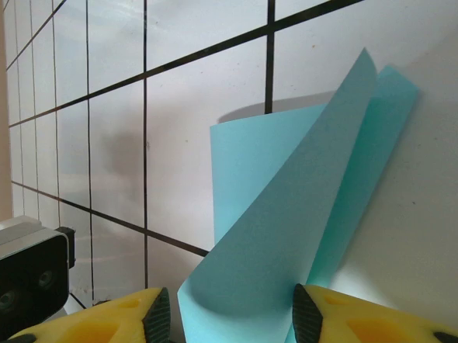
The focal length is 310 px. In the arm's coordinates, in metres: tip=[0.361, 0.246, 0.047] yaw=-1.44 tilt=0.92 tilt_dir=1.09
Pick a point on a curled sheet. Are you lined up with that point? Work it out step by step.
Curled sheet: at (261, 224)
Where the gripper would land if lowered vertically: (231, 302)
Error right in the image ≈ 0.013 m
Error up in the image ≈ 0.024 m
Image right, in the arm's axes = (cos(yaw), sin(yaw)) = (cos(-1.44), sin(-1.44)) = (0.130, -0.991)
Image up, in the arm's axes = (-sin(yaw), cos(yaw)) = (0.991, 0.130)
Move = error right × image right + error up × image up = 0.013 × (0.130, -0.991) + 0.024 × (0.991, 0.130) = (0.025, -0.010) m
Target = tip + move = (0.361, 0.246) + (0.025, -0.010) = (0.386, 0.236) m
Length of the move = √(0.025² + (-0.010)²) = 0.027 m
Lined up (within 0.02 m)? 0.027 ≥ 0.02, so no
